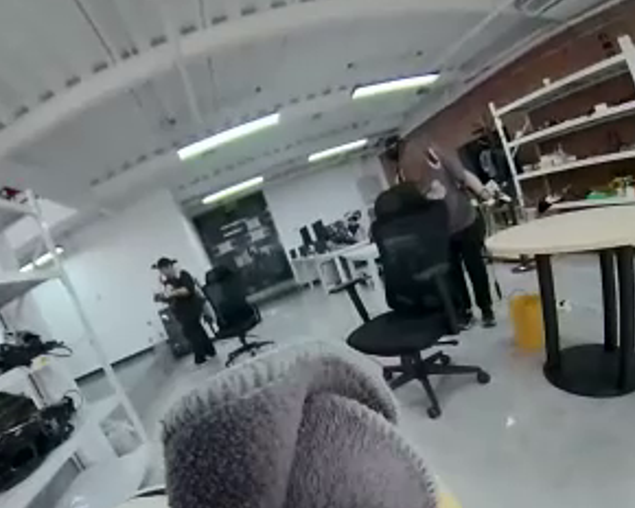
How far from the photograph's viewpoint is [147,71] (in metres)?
2.37

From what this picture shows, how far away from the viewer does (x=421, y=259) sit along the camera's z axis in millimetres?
1847

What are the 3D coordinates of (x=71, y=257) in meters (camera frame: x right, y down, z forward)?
(-4.143, -0.186, 4.813)

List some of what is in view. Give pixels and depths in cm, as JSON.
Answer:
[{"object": "cloth", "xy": [274, 493], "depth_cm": 5.5}]

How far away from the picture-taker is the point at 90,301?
189.98 inches

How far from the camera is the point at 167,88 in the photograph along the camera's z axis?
3.01 meters

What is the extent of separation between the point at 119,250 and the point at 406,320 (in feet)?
16.42

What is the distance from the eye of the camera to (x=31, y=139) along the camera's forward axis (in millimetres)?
2190

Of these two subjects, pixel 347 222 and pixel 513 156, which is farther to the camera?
pixel 347 222

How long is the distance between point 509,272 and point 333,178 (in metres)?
3.32

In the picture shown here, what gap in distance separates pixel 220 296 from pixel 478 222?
2.77 meters

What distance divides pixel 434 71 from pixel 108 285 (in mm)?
5831

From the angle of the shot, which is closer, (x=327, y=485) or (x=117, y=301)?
(x=327, y=485)

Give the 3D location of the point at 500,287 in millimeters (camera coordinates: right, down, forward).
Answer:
(1808, 252, 3207)

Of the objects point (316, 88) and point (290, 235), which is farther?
point (290, 235)

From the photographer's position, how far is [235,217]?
5867mm

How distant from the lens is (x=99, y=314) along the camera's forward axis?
4.84 m

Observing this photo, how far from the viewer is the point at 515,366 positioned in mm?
1804
